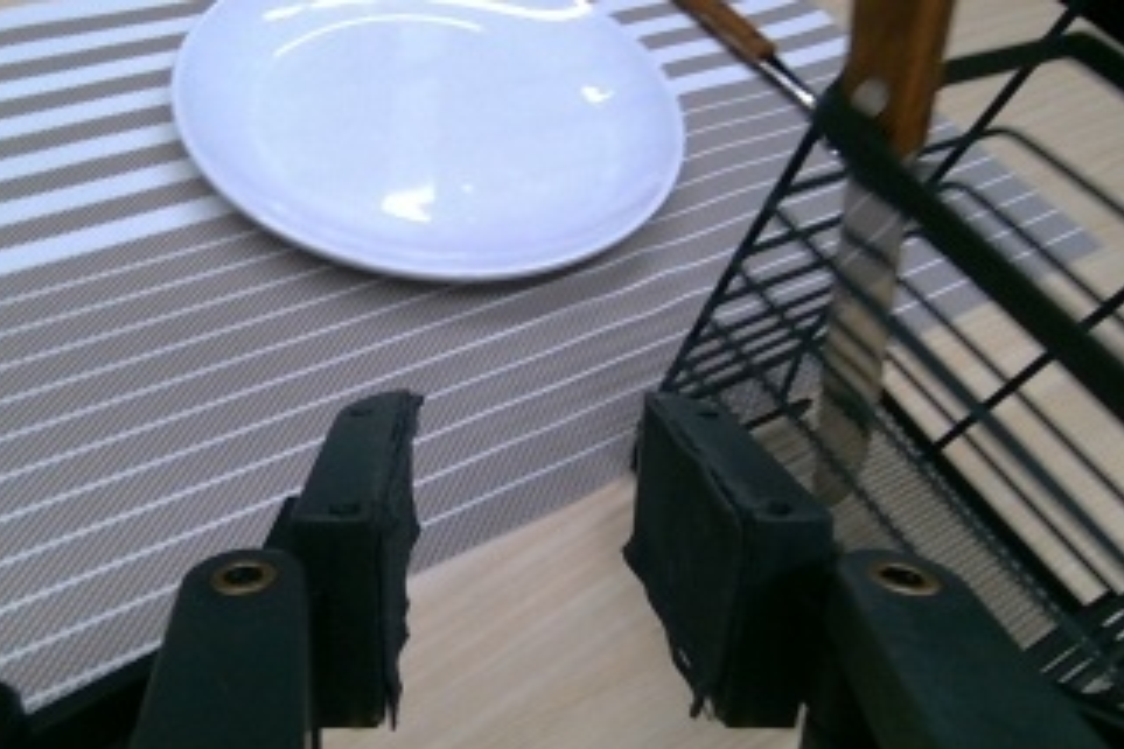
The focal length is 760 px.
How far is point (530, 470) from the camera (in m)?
0.233
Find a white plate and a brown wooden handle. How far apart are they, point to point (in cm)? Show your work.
White plate: pixel (442, 134), depth ≈ 30.5 cm
Brown wooden handle: pixel (747, 43), depth ≈ 36.3 cm
Gap across the image ≈ 16.0 cm
Depth gap = 36.3 - 30.5 = 5.8 cm
Total distance = sqrt(gap across the image^2 + depth gap^2) = sqrt(16.0^2 + 5.8^2) = 17.0 cm
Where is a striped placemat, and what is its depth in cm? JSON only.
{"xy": [134, 355], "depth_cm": 23.7}
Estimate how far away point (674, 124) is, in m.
0.306
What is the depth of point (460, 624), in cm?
20.6
